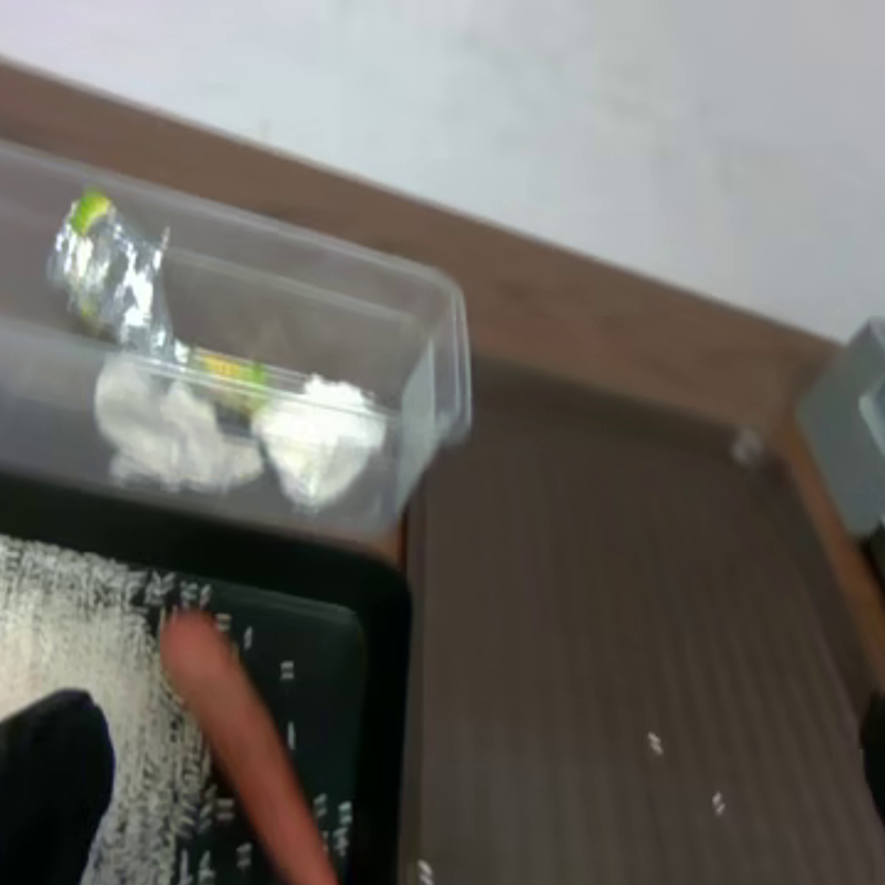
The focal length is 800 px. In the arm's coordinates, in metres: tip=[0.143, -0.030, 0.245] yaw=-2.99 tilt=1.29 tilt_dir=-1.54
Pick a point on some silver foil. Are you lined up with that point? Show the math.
Silver foil: at (107, 260)
Where the gripper would land if lowered straight down: below the image
Gap right in the image ≈ -0.129 m
Gap up in the image ≈ 0.303 m
Image right, in the arm's axes = (cos(yaw), sin(yaw)) = (cos(-2.99), sin(-2.99)) = (-0.989, -0.151)
Image up, in the arm's axes = (-sin(yaw), cos(yaw)) = (0.151, -0.989)
Move = gap right × image right + gap up × image up = -0.129 × (-0.989, -0.151) + 0.303 × (0.151, -0.989) = (0.173, -0.280) m
Goal = tip + move = (0.143, -0.030) + (0.173, -0.280) = (0.316, -0.310) m
Length of the move = √(0.173² + (-0.280)²) = 0.329 m
Lined up (within 0.02 m)? 0.329 ≥ 0.02, so no
